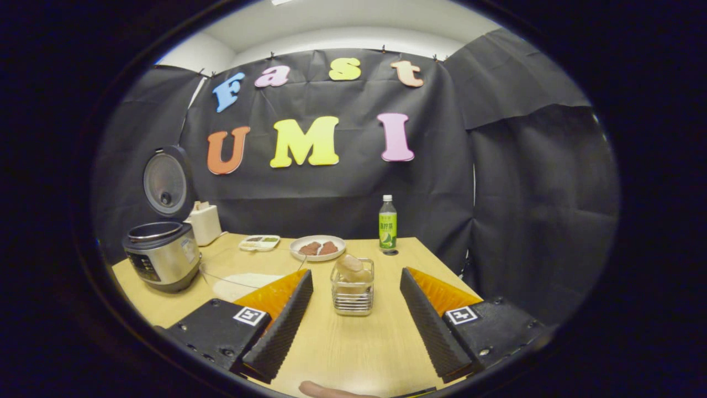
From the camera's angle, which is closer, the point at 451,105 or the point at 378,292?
the point at 378,292

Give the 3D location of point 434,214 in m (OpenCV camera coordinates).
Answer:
(0.413, 0.071, 0.854)

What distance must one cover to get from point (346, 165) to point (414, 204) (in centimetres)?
40.0

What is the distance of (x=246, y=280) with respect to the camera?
1.142 feet

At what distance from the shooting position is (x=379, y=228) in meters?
0.61

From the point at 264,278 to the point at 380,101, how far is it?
1008 millimetres

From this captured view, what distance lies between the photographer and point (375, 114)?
0.81 m

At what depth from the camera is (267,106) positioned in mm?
782

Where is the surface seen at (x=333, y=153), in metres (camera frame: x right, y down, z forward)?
(-0.101, -0.267, 0.830)

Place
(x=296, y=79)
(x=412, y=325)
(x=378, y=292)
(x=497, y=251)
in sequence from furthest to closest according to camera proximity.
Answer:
(x=296, y=79) > (x=497, y=251) > (x=378, y=292) > (x=412, y=325)

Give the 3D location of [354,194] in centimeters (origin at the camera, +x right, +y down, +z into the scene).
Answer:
(0.3, -4.1, 83.6)

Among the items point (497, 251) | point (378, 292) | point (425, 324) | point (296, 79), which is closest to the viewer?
point (425, 324)

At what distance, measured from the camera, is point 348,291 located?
0.28 m

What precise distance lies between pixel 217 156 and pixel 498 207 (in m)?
1.53

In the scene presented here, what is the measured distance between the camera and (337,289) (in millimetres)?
287

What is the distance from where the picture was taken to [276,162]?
81.5 cm

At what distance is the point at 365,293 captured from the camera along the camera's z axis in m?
0.28

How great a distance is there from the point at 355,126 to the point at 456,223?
0.78m

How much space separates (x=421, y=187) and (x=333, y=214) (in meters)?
0.46

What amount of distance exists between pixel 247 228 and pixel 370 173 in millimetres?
716

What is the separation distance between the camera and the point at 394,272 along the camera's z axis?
44.4 centimetres

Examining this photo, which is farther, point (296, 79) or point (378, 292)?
point (296, 79)

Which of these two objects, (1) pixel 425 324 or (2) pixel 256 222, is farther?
(2) pixel 256 222
